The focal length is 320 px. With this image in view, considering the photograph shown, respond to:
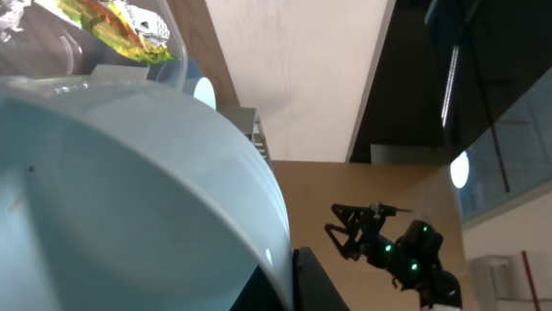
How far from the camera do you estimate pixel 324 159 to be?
1265 millimetres

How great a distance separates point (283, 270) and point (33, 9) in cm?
29.3

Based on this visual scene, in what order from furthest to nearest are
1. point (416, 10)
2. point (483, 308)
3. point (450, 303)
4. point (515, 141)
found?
point (483, 308) > point (515, 141) > point (416, 10) > point (450, 303)

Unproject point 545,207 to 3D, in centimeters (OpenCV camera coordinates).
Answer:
(213.4, 41.1, 240.8)

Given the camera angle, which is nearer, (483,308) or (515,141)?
(515,141)

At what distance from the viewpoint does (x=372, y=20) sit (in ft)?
2.14

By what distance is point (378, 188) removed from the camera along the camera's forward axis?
1.21 m

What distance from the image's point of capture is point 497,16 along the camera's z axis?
0.84 meters

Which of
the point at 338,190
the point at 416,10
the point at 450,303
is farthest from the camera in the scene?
the point at 338,190

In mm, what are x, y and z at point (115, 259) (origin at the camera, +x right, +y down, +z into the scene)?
(-67, 44, 135)

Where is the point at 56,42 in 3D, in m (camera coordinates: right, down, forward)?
(-0.186, -0.096, 0.269)

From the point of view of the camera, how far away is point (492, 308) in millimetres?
3225

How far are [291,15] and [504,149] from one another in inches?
105.13

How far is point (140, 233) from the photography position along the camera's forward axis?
0.442 ft

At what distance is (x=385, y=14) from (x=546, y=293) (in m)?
3.46

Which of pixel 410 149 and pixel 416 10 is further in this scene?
pixel 410 149

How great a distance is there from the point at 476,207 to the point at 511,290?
102.5 cm

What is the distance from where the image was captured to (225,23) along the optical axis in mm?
680

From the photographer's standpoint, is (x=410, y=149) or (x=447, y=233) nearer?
(x=447, y=233)

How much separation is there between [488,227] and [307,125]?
9.468 feet

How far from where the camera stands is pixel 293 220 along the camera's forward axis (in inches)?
46.77

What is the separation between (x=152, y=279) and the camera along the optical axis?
0.447ft

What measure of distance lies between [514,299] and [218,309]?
13.537 feet
